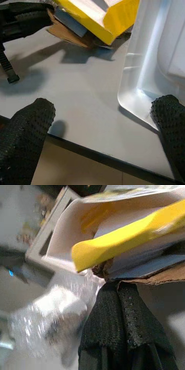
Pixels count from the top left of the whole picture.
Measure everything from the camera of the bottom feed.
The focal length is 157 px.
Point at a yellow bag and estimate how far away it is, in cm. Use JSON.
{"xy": [140, 231], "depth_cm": 7.6}
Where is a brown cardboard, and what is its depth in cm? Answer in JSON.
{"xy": [180, 267], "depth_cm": 9.1}
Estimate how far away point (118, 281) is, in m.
0.091
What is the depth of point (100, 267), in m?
0.093
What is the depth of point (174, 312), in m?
0.097
